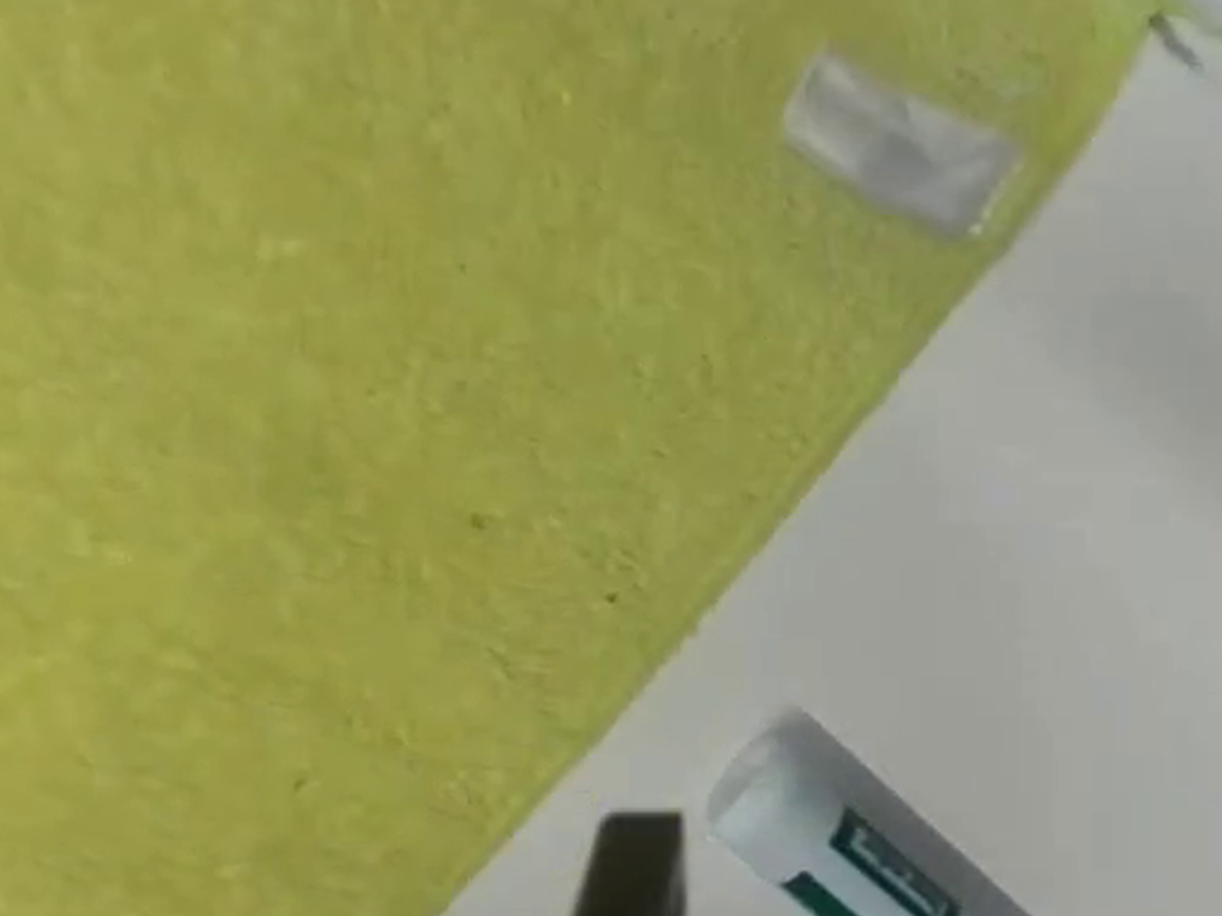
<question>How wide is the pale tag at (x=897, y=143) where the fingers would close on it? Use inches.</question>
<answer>Edge to edge, the pale tag at (x=897, y=143) spans 0.7 in.</answer>
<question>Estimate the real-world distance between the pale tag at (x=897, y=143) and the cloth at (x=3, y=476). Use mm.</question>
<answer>Taking depth into account, the pale tag at (x=897, y=143) and the cloth at (x=3, y=476) are 152 mm apart.</answer>
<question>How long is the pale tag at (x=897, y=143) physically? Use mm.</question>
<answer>The actual length of the pale tag at (x=897, y=143) is close to 37 mm.</answer>
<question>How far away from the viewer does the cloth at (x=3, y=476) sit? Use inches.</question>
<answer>The cloth at (x=3, y=476) sits 11.1 in from the camera.</answer>
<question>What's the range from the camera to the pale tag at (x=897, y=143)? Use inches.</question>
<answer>From where the picture was taken, the pale tag at (x=897, y=143) is about 11.3 in away.</answer>
